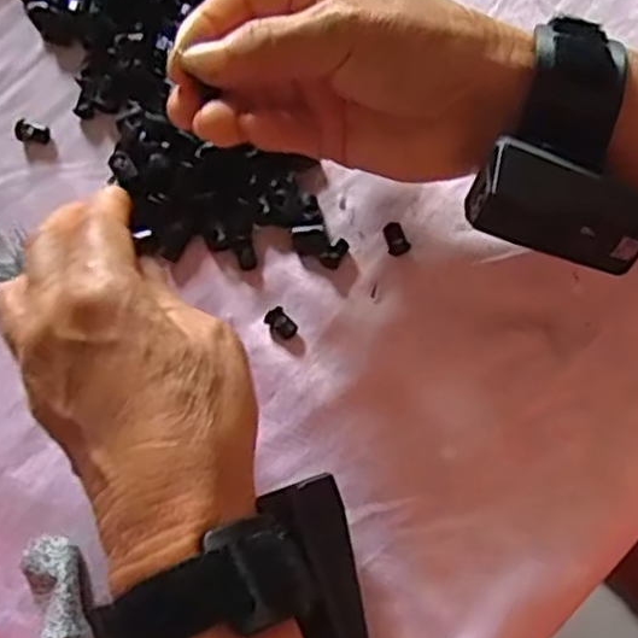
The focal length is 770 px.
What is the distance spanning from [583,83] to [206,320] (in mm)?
164

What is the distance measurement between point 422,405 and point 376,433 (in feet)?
0.075

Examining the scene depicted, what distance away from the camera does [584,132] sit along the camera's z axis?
0.291 metres

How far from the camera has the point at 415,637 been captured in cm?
30.0

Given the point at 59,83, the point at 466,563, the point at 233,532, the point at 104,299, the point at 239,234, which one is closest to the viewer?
the point at 233,532

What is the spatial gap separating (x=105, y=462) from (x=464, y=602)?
149 millimetres

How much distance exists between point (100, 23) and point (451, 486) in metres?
0.267

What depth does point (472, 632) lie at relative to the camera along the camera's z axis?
0.964 feet

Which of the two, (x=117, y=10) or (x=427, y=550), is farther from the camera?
(x=117, y=10)

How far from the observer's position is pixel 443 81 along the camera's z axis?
291 mm

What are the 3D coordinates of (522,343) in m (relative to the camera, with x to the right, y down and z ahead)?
(0.089, 0.010, 0.327)

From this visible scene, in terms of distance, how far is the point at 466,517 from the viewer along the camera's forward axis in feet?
1.014

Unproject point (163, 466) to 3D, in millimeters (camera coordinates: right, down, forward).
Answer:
(-48, 47, 251)

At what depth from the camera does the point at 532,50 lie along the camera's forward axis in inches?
11.42

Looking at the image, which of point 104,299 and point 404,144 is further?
point 404,144

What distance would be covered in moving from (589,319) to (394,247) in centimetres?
9.2

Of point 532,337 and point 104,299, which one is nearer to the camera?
point 104,299

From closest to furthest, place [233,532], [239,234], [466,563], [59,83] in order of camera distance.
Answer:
[233,532] < [466,563] < [239,234] < [59,83]

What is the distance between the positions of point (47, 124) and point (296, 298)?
0.146 metres

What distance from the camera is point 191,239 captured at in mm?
364

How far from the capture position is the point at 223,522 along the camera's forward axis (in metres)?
0.248

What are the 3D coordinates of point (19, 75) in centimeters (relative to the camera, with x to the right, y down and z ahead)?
(-13.7, -11.2, 40.4)

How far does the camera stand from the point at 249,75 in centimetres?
30.0
